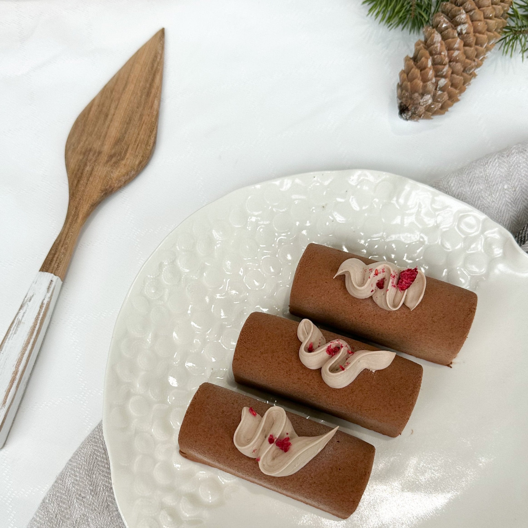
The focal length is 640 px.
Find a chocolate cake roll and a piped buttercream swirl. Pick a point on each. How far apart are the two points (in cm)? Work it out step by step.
Chocolate cake roll: at (305, 484), depth ~ 35.1 cm
Piped buttercream swirl: at (276, 442), depth ~ 34.8 cm
Gap across the image ~ 2.9 cm
Depth gap = 35.1 - 34.8 = 0.3 cm
Straight-line distance = sqrt(gap across the image**2 + depth gap**2) = sqrt(2.9**2 + 0.3**2) = 2.9 cm
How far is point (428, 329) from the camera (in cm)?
36.8
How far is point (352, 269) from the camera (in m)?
0.367
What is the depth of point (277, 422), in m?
0.355
